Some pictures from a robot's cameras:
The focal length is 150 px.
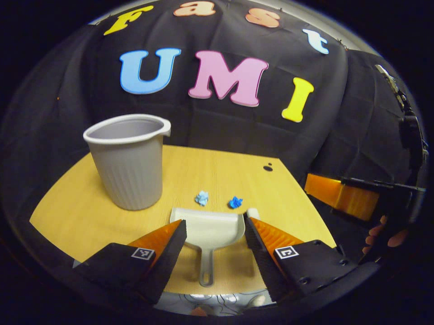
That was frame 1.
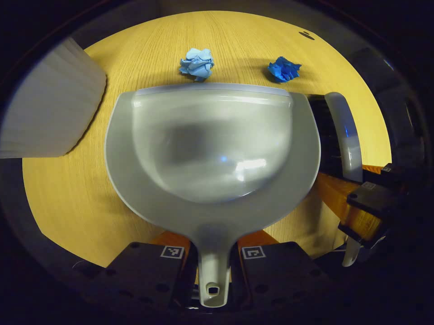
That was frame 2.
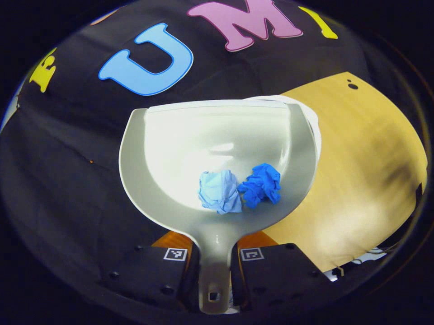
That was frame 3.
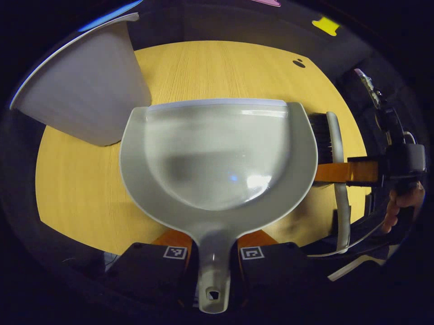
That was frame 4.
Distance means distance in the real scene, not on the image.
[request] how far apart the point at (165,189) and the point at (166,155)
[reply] approx 3.8 centimeters
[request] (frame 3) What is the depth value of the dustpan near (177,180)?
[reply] Roughly 14.0 centimeters.
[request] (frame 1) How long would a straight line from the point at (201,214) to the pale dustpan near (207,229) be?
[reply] Estimated: 5.2 centimeters.
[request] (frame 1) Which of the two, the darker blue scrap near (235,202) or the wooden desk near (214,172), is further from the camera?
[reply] The wooden desk.
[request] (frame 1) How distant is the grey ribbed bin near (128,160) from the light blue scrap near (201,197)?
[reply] I get 26.7 centimeters.
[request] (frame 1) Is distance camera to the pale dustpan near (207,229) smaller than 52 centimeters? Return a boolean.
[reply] true
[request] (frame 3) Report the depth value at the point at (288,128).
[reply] Its depth is about 13.7 centimeters.
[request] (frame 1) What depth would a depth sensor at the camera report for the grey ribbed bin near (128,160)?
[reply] Roughly 25.1 centimeters from the viewpoint.
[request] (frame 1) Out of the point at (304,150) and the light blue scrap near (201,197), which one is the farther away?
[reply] I think the point at (304,150).
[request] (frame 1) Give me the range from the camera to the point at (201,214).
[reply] 37.8 centimeters from the camera.
